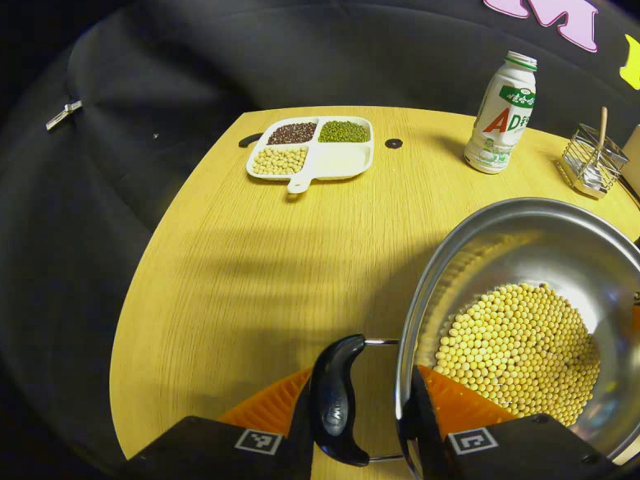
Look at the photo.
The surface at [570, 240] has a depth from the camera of 15.6cm.
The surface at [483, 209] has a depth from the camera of 14.7cm.
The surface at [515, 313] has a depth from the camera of 17.3cm.
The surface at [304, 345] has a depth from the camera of 18.8cm.
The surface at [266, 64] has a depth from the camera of 39.0cm.
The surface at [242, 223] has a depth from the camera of 27.7cm.
